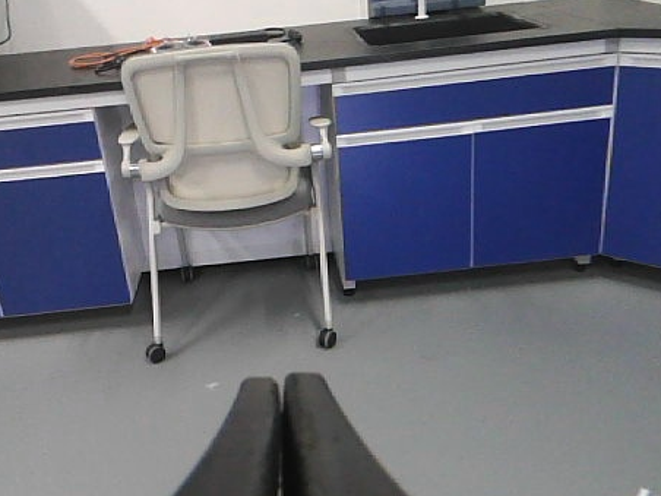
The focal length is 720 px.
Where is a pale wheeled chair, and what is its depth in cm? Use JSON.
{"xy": [225, 144], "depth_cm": 179.3}
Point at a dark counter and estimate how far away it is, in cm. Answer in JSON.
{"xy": [590, 12], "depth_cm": 218.6}
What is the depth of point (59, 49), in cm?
252.3
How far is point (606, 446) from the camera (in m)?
1.530
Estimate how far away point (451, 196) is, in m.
2.108
